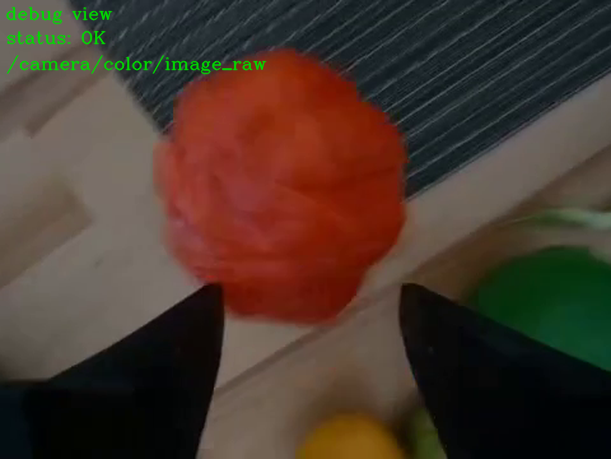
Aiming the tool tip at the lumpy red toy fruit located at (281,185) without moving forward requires 1 centimeter to the left and 3 centimeters up.
